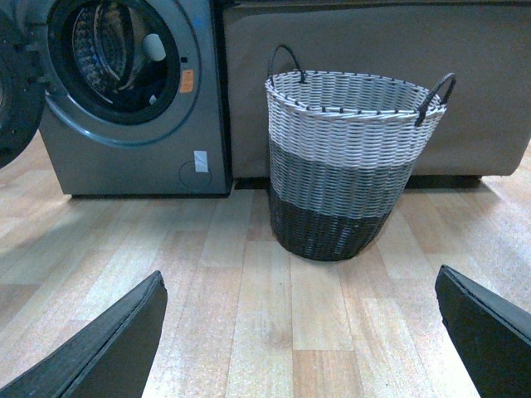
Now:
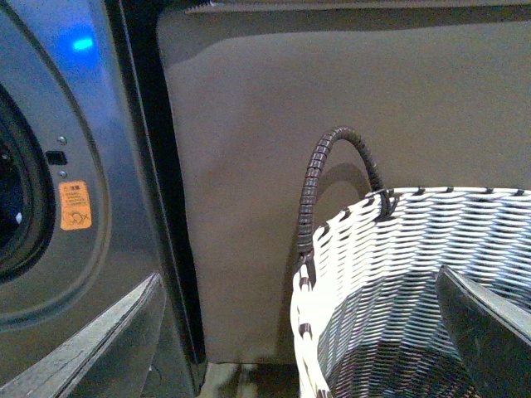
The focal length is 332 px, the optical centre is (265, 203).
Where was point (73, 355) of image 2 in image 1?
on the gripper
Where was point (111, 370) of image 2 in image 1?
on the gripper
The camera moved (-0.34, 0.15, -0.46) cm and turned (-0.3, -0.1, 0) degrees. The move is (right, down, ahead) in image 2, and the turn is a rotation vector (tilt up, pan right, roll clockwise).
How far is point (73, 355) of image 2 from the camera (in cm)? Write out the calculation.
In image 1: it moves with the camera, so can't triangulate
Estimated depth ≈ 6.8 cm
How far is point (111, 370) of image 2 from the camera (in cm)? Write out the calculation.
In image 1: it moves with the camera, so can't triangulate
Estimated depth ≈ 7.5 cm
